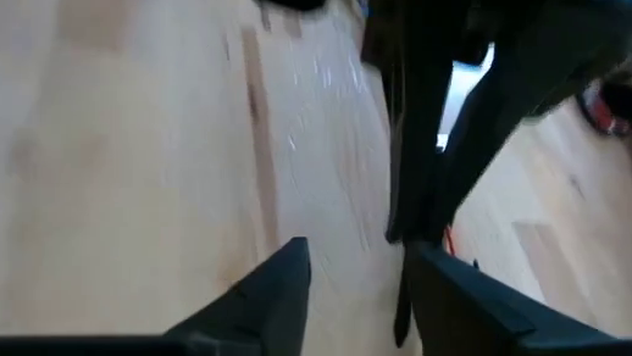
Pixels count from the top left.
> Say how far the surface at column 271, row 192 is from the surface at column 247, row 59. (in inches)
Roughly 3.5 inches
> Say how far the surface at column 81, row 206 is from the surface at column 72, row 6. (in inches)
Roughly 4.3 inches
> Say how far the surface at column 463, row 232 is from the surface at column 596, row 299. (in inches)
Roughly 4.6 inches
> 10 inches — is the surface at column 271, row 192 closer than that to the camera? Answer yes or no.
Yes
